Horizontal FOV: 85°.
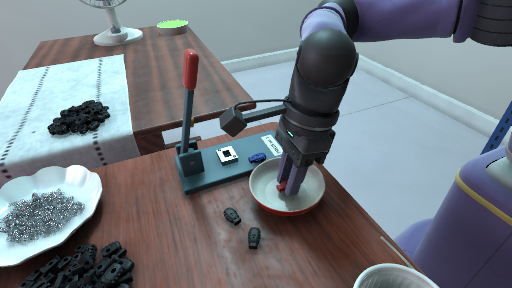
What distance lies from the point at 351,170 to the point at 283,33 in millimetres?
1355

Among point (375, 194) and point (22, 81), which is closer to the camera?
point (22, 81)

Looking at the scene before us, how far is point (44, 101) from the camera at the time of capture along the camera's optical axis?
2.154 ft

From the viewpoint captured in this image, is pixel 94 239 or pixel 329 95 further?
pixel 94 239

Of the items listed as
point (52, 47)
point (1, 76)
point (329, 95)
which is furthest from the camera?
point (1, 76)

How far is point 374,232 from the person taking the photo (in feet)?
1.189

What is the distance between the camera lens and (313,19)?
374mm

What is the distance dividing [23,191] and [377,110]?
5.447 feet

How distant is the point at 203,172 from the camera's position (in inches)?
17.60

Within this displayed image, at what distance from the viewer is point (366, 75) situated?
2053mm

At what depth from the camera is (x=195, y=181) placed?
0.432 m

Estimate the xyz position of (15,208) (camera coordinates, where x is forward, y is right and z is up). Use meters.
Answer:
(0.410, -0.353, -0.095)

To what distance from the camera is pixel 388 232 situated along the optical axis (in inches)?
39.43

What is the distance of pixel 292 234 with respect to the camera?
36.4cm

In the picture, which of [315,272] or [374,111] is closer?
[315,272]

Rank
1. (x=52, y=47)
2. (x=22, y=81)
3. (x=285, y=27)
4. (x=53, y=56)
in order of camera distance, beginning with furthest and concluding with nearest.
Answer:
1. (x=285, y=27)
2. (x=52, y=47)
3. (x=53, y=56)
4. (x=22, y=81)

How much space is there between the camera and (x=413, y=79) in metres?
1.745

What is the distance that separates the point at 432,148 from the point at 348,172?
0.473 metres

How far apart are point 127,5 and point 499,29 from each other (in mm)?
1830

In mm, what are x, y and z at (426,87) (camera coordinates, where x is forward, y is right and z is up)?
(1666, 1017, 337)

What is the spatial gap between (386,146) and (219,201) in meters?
1.205

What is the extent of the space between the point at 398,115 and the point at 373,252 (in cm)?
146.9

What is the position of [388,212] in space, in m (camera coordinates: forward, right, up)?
(1.071, 0.508, -0.263)
